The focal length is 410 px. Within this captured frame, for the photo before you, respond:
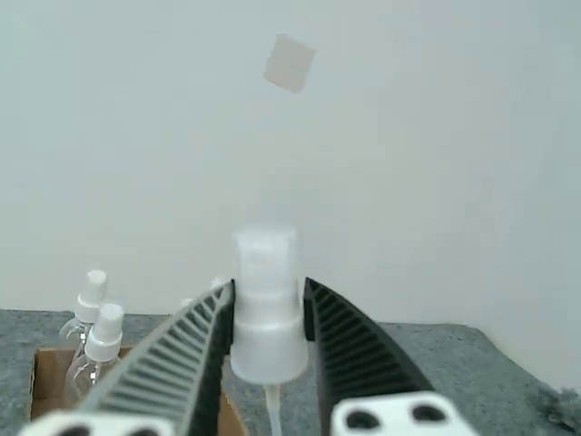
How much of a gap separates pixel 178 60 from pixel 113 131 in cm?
11.0

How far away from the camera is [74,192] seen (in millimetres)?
478

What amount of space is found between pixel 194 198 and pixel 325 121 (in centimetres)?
20.9

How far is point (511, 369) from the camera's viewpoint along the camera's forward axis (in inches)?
28.90

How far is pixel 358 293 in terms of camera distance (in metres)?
0.72

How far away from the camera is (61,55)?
0.43m

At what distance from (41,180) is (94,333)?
0.25 meters

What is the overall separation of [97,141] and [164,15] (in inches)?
6.23

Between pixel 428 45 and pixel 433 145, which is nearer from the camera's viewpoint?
pixel 428 45

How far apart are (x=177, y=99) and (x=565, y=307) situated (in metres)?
0.71

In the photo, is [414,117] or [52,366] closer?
[52,366]

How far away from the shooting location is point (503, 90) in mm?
675

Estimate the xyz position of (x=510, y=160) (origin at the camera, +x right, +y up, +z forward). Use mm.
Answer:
(396, 104, 746)

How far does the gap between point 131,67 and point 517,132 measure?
635mm

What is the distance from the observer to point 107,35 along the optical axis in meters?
0.44

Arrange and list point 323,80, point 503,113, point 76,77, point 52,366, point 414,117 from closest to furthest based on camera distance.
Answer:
1. point 52,366
2. point 76,77
3. point 323,80
4. point 414,117
5. point 503,113

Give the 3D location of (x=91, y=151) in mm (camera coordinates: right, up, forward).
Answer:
(-227, 75, 470)

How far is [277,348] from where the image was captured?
4.90 inches

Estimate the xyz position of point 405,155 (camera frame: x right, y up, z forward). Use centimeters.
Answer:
(18.2, 9.9, 65.2)

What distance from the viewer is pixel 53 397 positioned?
1.251 ft

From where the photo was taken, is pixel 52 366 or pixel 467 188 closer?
pixel 52 366

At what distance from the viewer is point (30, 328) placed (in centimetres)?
47.1

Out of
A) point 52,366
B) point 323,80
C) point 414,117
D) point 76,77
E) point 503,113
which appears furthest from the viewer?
point 503,113
